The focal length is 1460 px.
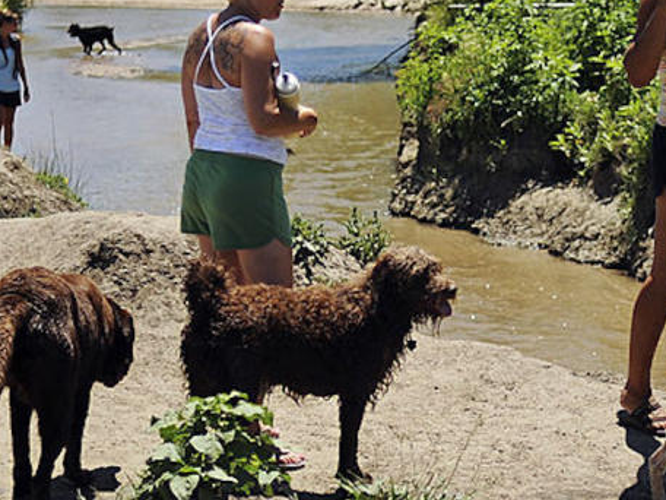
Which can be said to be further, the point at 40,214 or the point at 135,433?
the point at 40,214

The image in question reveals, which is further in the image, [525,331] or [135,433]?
[525,331]

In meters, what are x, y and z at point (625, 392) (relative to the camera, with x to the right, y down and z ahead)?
(1.36, 0.66, 6.87)

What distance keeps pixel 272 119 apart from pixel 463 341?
3.19 m

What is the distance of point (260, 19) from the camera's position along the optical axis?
20.3ft

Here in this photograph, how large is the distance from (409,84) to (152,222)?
592cm

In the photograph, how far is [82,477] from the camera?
6.07 meters

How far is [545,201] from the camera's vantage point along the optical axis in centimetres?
1319

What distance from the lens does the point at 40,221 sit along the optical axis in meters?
10.3

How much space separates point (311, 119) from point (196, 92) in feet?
1.75

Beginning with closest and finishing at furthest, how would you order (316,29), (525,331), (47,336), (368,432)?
1. (47,336)
2. (368,432)
3. (525,331)
4. (316,29)

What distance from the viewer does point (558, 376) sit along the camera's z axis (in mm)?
7949

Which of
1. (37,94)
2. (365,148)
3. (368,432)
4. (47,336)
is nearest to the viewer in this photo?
(47,336)

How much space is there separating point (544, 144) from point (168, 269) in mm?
5388

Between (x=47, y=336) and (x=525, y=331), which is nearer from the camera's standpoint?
(x=47, y=336)

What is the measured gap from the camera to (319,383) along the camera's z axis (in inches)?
228

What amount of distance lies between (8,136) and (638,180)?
6.59 metres

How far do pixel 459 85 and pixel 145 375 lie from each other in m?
6.98

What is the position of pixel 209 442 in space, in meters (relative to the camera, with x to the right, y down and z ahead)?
(-0.45, 0.71, 5.39)

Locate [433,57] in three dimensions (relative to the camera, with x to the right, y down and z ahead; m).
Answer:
(1.07, -2.06, 15.66)

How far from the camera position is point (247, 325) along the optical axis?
573 centimetres

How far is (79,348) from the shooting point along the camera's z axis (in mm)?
5672

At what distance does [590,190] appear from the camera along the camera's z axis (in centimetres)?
1286
